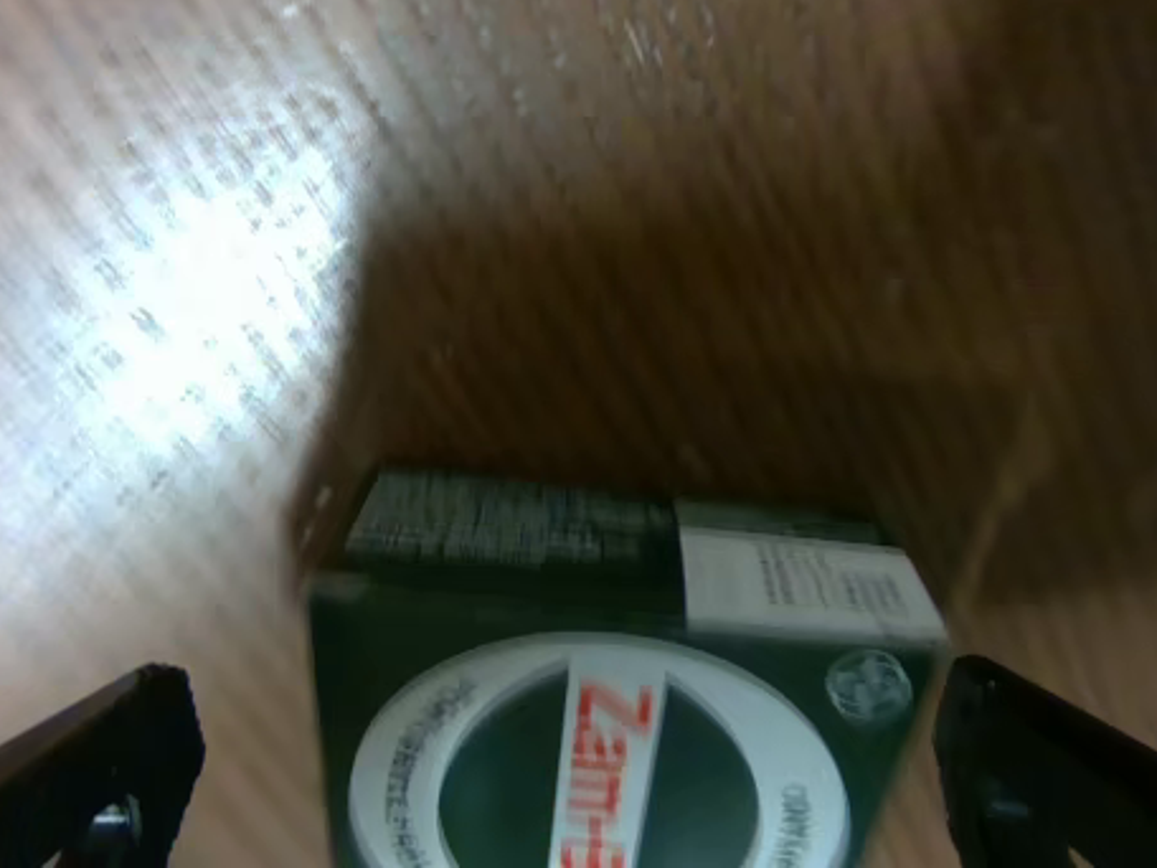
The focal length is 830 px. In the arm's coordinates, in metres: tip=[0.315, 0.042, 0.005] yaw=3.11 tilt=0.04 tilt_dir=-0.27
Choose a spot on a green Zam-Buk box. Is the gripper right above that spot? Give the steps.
Green Zam-Buk box: at (622, 673)
Going straight down, the gripper lands at: (538, 704)
Error right in the image ≈ 0.009 m
Error up in the image ≈ 0.013 m
Image right, in the arm's axes = (cos(yaw), sin(yaw)) = (cos(3.11), sin(3.11)) = (-1.000, 0.032)
Image up, in the arm's axes = (-sin(yaw), cos(yaw)) = (-0.032, -1.000)
Move = error right × image right + error up × image up = 0.009 × (-1.000, 0.032) + 0.013 × (-0.032, -1.000) = (-0.009, -0.013) m
Target = tip + move = (0.315, 0.042) + (-0.009, -0.013) = (0.306, 0.029) m
Length of the move = √((-0.009)² + (-0.013)²) = 0.016 m
Lined up (within 0.02 m)? 0.016 < 0.02, so yes
